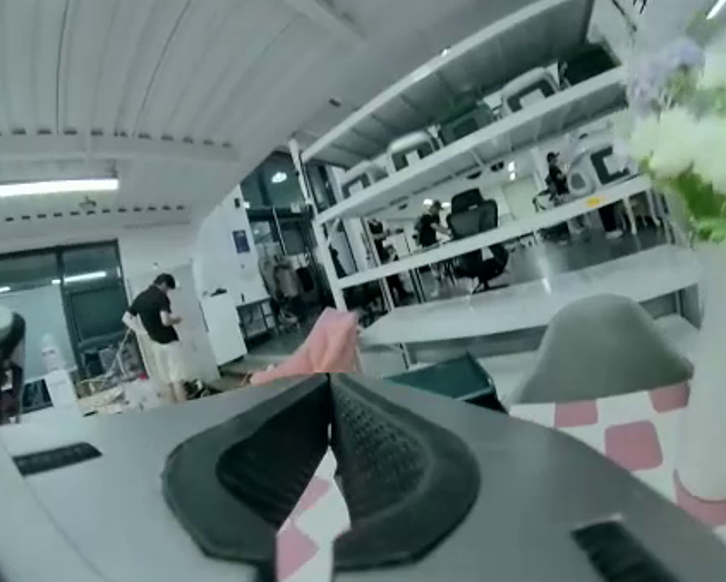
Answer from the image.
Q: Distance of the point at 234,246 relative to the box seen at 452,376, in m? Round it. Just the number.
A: 5.1
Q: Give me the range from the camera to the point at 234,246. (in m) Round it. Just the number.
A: 4.6
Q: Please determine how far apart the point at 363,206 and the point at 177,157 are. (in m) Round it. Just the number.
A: 2.2
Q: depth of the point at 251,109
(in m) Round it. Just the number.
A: 2.1
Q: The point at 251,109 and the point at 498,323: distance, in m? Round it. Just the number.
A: 2.8
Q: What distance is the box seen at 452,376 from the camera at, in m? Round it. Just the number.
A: 0.5
